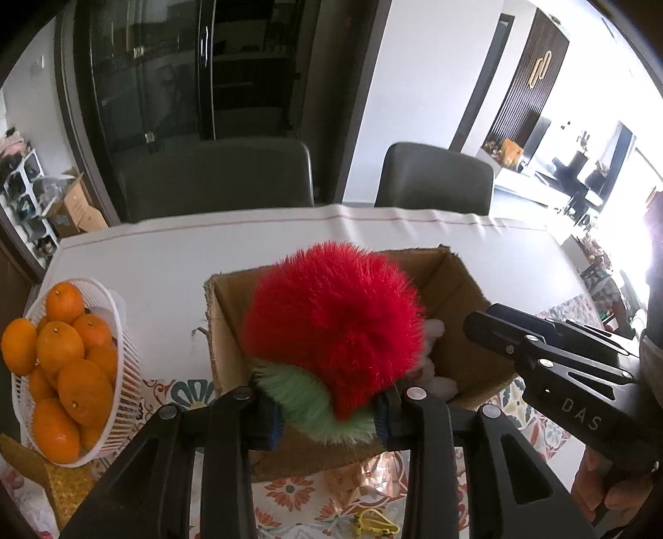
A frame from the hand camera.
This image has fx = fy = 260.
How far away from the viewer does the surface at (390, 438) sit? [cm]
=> 6.4 cm.
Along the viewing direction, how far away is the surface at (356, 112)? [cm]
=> 103.5 cm.
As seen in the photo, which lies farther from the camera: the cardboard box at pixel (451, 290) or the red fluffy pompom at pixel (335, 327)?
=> The cardboard box.
